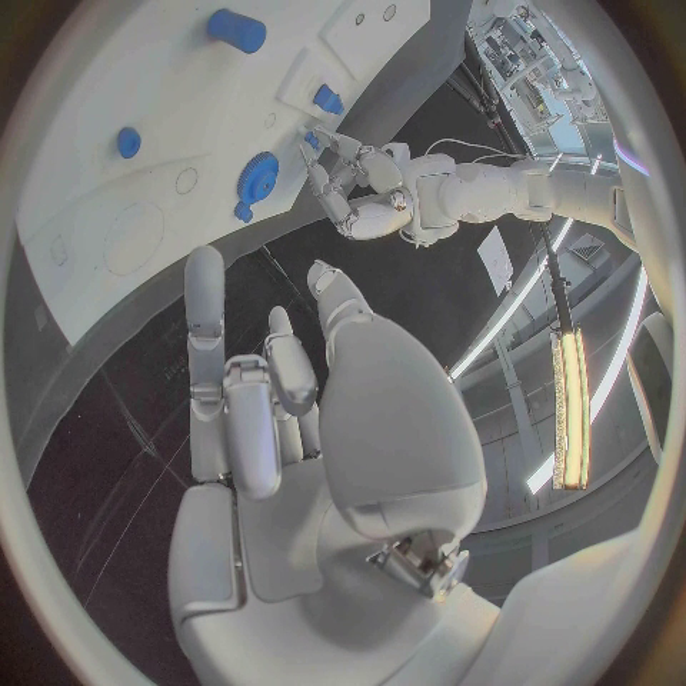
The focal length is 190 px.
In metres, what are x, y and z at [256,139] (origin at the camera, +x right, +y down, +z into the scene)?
(-0.085, -0.176, 0.153)

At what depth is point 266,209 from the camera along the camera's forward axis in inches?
11.39

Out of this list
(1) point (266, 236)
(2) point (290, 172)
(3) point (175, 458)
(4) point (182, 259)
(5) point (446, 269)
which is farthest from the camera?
(5) point (446, 269)

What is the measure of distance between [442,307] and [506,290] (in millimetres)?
566

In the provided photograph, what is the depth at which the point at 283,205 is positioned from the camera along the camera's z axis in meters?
0.330

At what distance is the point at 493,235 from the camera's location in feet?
2.859

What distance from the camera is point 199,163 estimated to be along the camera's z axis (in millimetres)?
119

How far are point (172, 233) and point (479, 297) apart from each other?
52.56 inches

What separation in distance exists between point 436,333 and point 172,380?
1.261 m

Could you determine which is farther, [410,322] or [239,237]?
[410,322]

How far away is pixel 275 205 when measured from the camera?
0.303 meters

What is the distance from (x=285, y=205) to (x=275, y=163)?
0.143 metres

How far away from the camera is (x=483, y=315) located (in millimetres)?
998

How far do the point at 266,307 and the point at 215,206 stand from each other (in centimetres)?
69.8

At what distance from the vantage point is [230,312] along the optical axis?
0.737 meters

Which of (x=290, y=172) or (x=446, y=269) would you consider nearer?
(x=290, y=172)

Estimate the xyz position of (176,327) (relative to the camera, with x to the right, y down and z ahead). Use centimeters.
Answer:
(-60.4, -4.4, 58.3)

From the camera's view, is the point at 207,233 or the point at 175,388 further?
the point at 175,388

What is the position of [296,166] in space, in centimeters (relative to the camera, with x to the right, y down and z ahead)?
(-6.4, -23.0, 26.1)

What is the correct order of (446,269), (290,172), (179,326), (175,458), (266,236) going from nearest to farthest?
(290,172) < (266,236) < (175,458) < (179,326) < (446,269)

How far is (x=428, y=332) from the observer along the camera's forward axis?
1007 mm

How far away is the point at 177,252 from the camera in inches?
6.68

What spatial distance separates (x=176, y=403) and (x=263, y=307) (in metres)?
0.494
